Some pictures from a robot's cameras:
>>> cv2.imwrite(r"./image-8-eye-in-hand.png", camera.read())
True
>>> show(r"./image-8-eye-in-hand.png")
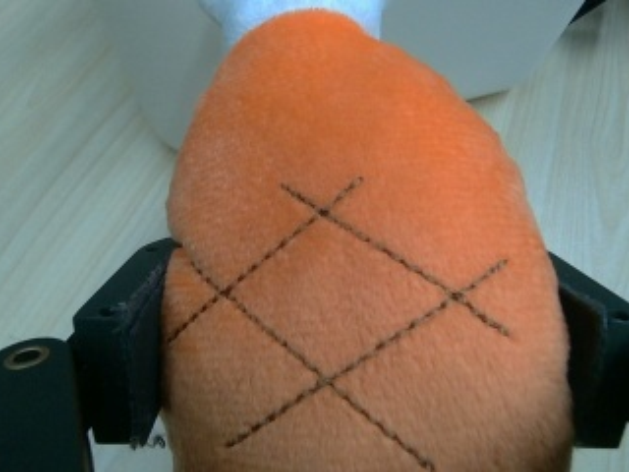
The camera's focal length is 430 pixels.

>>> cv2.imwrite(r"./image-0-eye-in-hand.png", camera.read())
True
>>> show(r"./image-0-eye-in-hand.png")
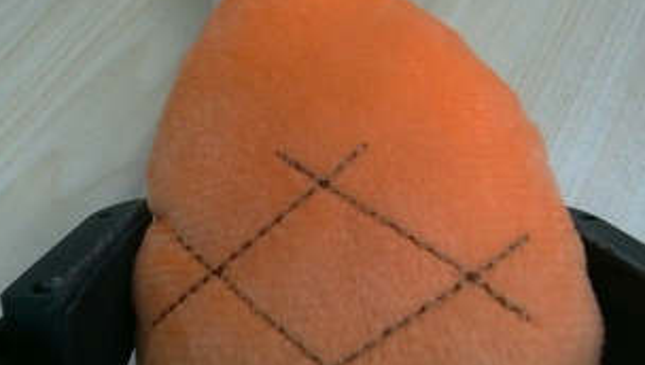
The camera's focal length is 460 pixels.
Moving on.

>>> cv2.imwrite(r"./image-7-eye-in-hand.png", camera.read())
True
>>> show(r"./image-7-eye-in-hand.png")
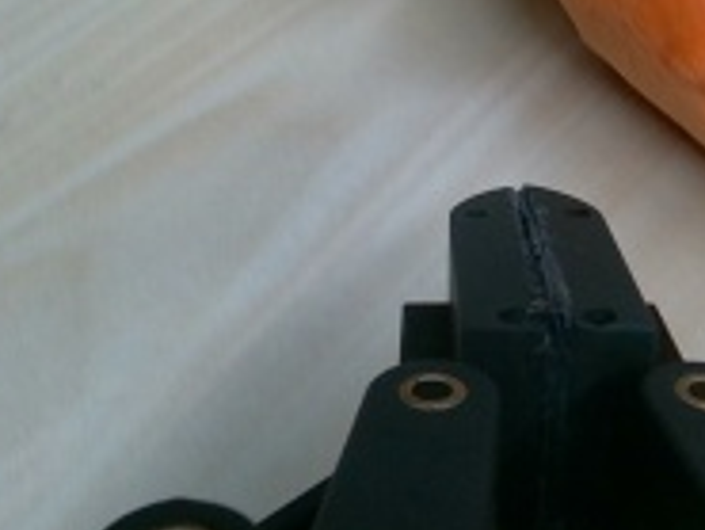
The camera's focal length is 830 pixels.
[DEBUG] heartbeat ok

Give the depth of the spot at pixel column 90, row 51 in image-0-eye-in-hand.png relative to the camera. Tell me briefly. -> Approximately 5.0in.
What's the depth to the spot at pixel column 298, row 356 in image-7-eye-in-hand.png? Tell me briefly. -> Depth: 5.9in.
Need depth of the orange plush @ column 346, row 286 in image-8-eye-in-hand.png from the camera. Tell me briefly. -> The orange plush @ column 346, row 286 in image-8-eye-in-hand.png sits about 2.5in away.
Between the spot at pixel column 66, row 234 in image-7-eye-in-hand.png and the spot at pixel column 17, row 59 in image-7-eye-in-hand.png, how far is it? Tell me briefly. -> About 1.7in apart.
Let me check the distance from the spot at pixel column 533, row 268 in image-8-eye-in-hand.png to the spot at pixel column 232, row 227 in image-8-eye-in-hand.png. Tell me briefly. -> ~1.9in
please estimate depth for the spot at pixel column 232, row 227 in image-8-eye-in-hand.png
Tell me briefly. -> It's about 2.8in away.
